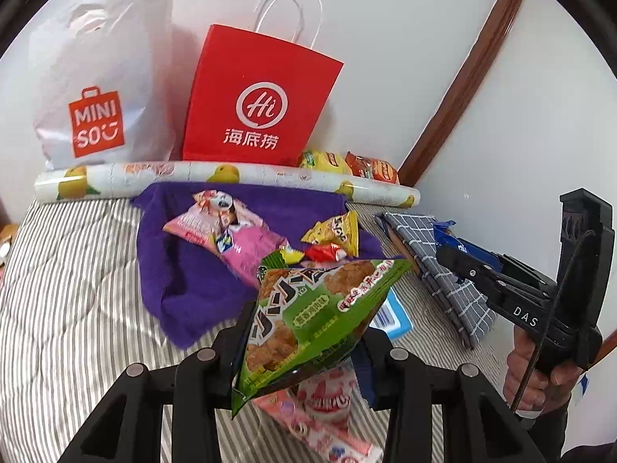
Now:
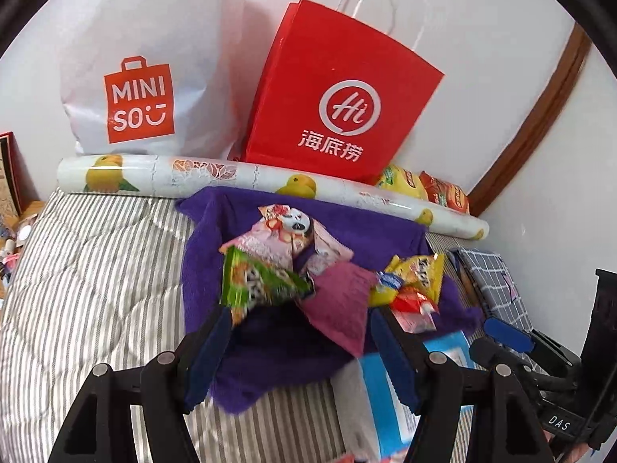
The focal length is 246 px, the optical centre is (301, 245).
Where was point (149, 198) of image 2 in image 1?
[109, 200]
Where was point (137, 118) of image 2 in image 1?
[95, 135]
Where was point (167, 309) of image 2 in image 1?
[128, 276]
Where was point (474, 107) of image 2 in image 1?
[390, 88]
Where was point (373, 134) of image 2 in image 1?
[284, 124]
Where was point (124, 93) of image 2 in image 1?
[85, 116]
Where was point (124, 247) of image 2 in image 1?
[92, 237]
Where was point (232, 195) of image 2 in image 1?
[172, 187]
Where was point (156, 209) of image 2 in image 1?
[115, 207]
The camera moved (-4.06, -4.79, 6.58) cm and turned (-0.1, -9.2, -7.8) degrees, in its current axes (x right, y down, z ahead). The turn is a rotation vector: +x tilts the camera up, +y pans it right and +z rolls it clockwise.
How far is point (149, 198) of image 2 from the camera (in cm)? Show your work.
In image 1: (109, 200)
Lens distortion: too large to triangulate
Depth by eye ≈ 27.0 cm
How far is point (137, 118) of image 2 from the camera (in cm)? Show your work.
In image 1: (95, 135)
Lens distortion: too large to triangulate
Depth by eye ≈ 20.5 cm
